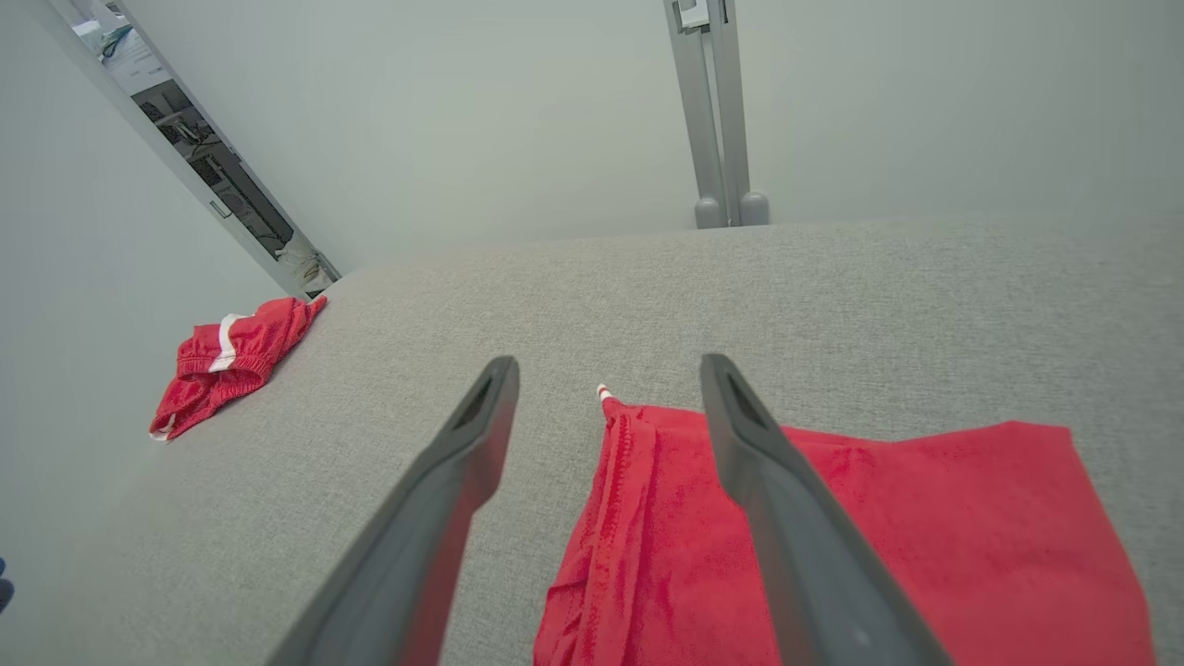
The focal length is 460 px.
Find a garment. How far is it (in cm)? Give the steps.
Location: (232, 352)
Endpoints: (164, 394), (325, 299)
Apparent size = √((325 − 164)² + (394 − 299)²) = 187 px
Real size ≈ 20.7 cm
Distance from the camera = focal length × real size ÷ apparent size = 460 × 20.7 ÷ 187 = 50.9 cm
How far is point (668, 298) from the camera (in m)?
0.35
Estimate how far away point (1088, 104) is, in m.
0.47
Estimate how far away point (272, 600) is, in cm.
28.3
